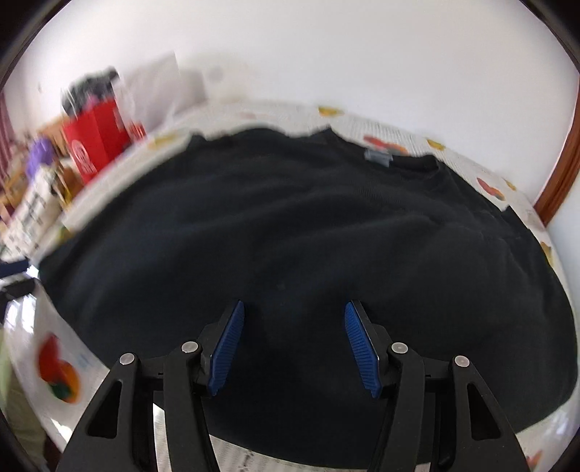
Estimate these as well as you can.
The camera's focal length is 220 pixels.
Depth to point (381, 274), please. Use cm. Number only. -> 13.4
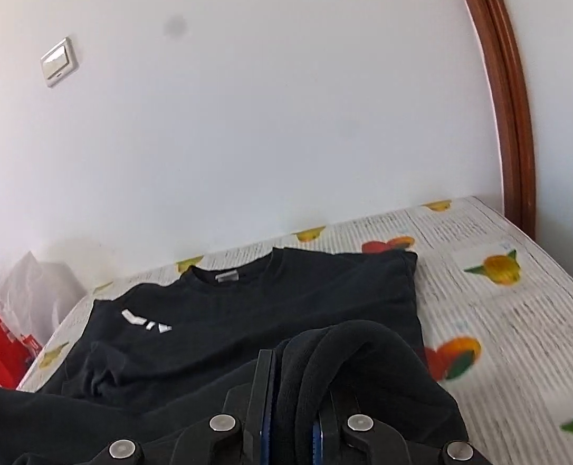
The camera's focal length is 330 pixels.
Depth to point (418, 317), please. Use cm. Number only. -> 30.3
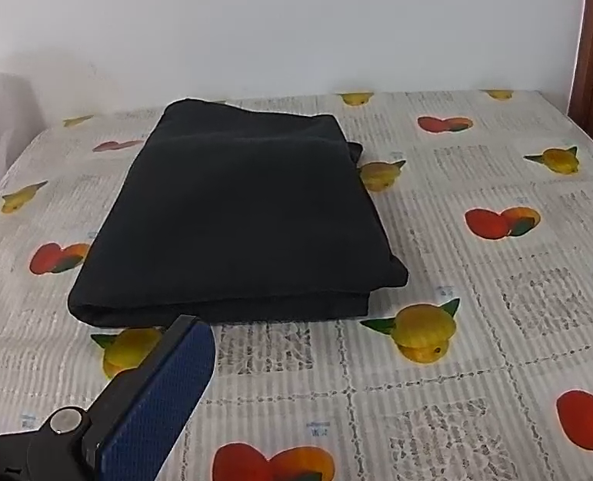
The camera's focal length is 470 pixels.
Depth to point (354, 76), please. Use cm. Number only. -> 72.6
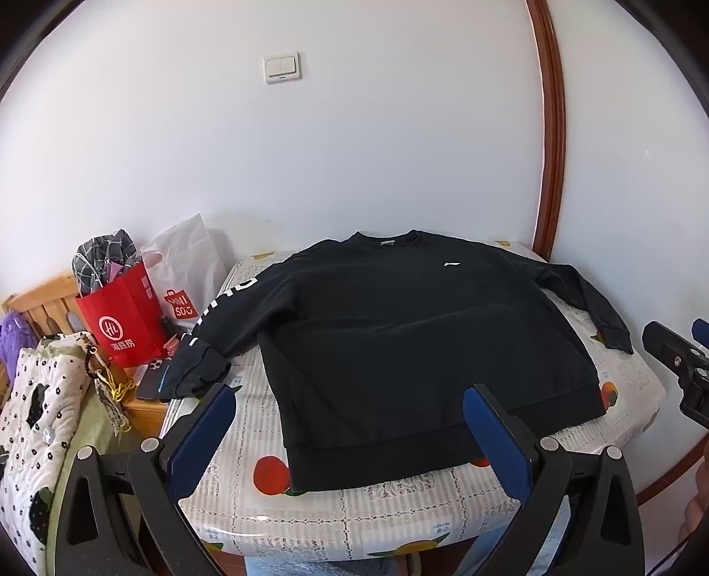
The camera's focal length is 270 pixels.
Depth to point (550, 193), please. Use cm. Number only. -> 62.5
